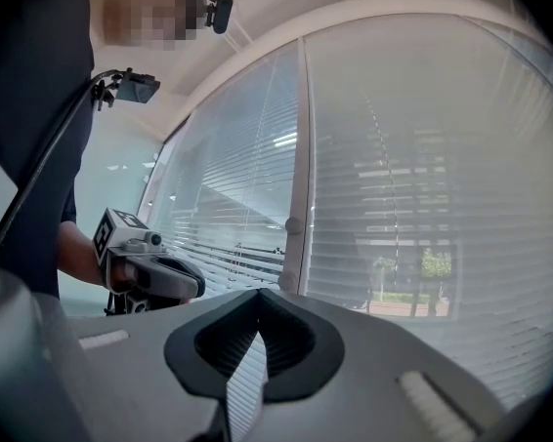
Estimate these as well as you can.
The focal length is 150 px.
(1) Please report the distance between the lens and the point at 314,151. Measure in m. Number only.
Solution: 0.306
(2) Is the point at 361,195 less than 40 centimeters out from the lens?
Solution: yes
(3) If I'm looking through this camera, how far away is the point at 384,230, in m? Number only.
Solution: 0.207
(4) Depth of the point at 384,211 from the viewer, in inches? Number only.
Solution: 8.4
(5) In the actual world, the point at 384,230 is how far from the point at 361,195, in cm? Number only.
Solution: 7.0
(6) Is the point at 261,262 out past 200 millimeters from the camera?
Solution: yes
